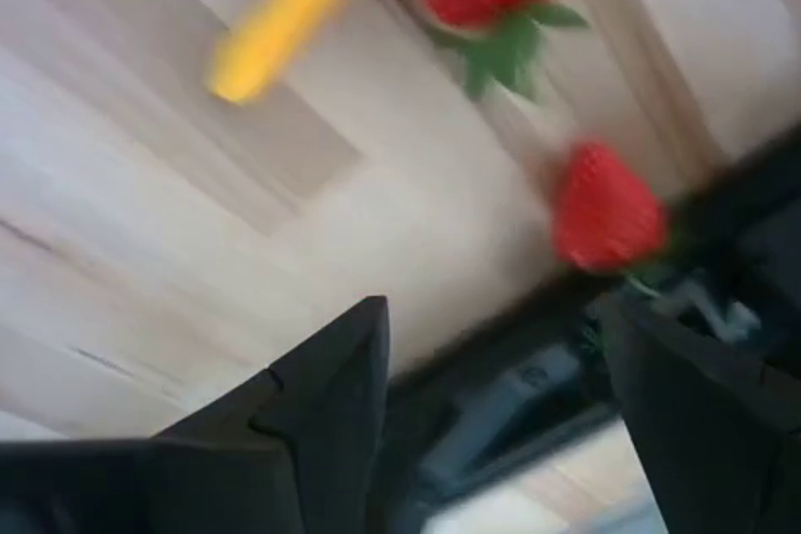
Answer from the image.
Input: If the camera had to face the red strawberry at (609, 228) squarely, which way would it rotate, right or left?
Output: Right
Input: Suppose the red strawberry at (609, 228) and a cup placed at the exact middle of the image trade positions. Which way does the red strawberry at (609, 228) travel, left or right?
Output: Left
